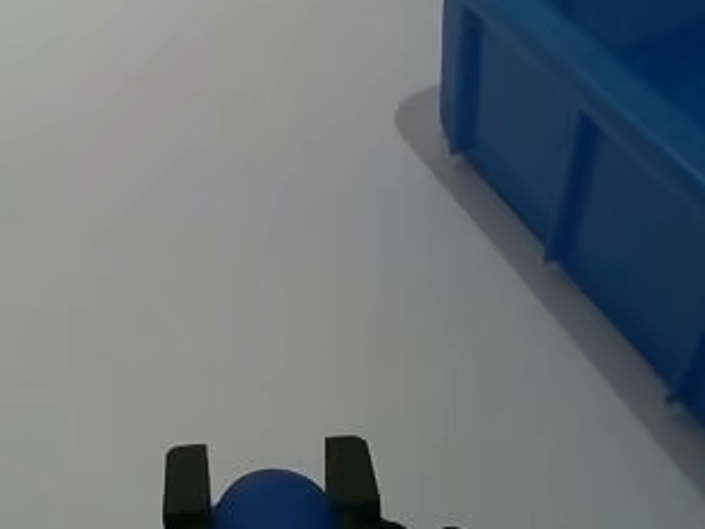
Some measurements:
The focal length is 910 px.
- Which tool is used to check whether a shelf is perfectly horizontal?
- A spirit level
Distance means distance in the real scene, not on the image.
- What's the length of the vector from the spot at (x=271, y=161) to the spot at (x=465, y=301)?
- 7.3 cm
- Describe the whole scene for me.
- A plain, pale surface fills most of the view, with part of a blue plastic container at the right casting a soft shadow. At the bottom edge, two dark gripper fingers sit on either side of a rounded blue object.
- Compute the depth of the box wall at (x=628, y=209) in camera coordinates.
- 19.9 cm
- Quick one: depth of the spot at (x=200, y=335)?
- 23.1 cm
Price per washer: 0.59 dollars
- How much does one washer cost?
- One washer costs 0.59 dollars.
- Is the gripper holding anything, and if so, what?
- Yes, it has a round blue object between its two fingers.
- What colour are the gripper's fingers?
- Black
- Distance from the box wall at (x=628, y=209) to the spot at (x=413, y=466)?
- 7.3 cm
